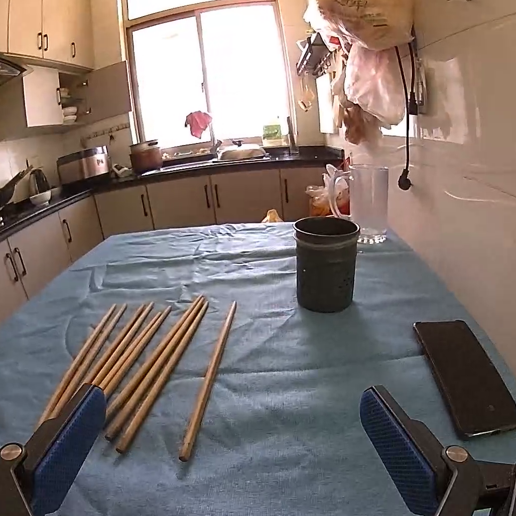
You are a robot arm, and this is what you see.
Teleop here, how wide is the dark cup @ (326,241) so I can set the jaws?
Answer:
3 inches.
